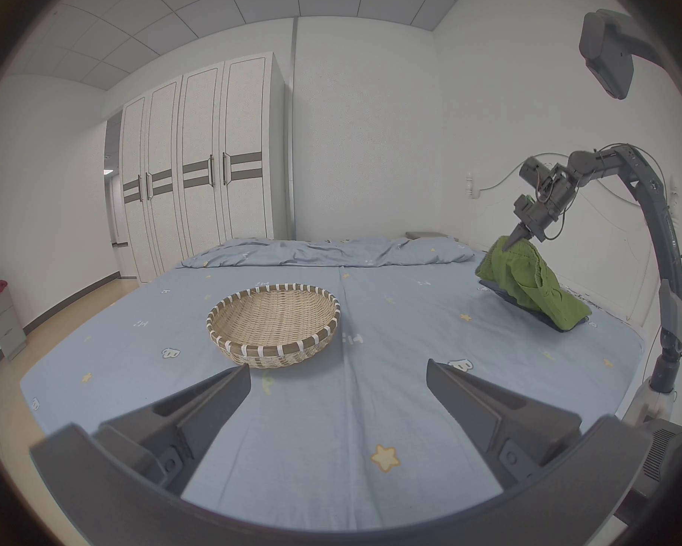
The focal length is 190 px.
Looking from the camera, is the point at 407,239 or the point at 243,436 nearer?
the point at 243,436

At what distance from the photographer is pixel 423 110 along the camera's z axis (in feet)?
4.962

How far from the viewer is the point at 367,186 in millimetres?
1774

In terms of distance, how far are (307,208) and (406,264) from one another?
125.0 centimetres

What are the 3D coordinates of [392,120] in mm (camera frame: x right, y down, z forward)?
(502, -1477, 1557)

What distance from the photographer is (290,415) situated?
239mm

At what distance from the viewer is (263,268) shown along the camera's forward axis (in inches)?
33.55

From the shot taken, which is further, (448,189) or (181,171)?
(448,189)

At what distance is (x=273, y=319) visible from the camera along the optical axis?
47.4cm

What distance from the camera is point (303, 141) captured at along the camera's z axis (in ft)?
5.203

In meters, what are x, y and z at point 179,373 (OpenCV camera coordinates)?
(-0.309, 0.194, 0.277)

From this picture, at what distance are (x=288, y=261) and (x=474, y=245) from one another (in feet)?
4.470

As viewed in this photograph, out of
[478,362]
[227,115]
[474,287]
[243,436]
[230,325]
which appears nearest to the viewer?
[243,436]

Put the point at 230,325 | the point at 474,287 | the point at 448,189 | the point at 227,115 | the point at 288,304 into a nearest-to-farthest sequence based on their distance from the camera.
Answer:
the point at 230,325 → the point at 288,304 → the point at 474,287 → the point at 227,115 → the point at 448,189

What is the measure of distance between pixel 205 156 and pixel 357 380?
1665 mm

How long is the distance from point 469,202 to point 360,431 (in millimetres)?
1696

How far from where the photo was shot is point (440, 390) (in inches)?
3.11

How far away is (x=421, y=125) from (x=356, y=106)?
67.5 centimetres

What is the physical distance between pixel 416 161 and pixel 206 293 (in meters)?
2.039

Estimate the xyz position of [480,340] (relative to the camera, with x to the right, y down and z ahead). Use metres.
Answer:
(0.327, 0.158, 0.384)

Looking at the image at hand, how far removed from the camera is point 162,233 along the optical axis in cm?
126.3

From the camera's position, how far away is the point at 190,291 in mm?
605

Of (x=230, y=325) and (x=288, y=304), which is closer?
(x=230, y=325)
